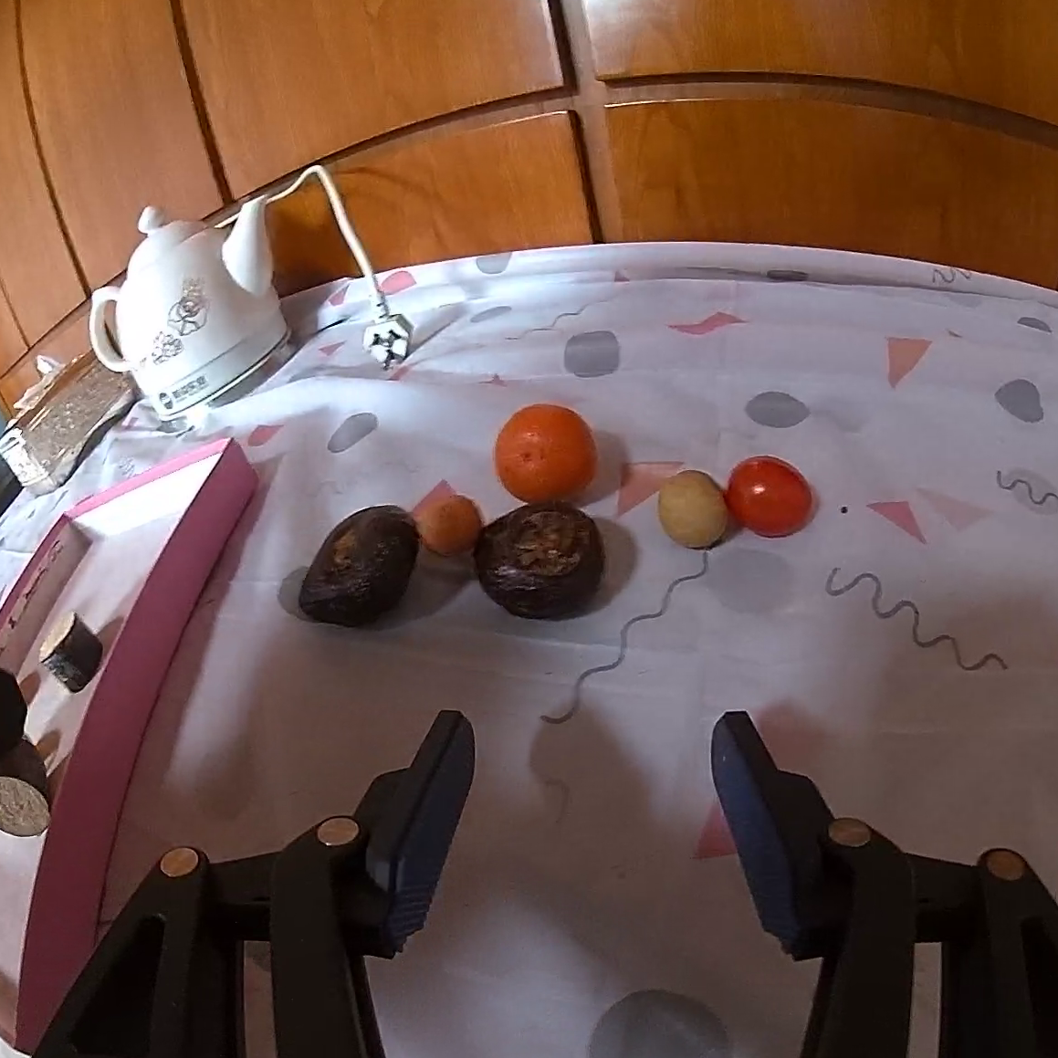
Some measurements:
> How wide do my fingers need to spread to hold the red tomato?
1.2 inches
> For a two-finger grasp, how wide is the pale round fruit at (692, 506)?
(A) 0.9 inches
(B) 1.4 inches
(A)
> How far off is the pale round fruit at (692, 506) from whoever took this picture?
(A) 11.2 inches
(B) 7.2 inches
(B)
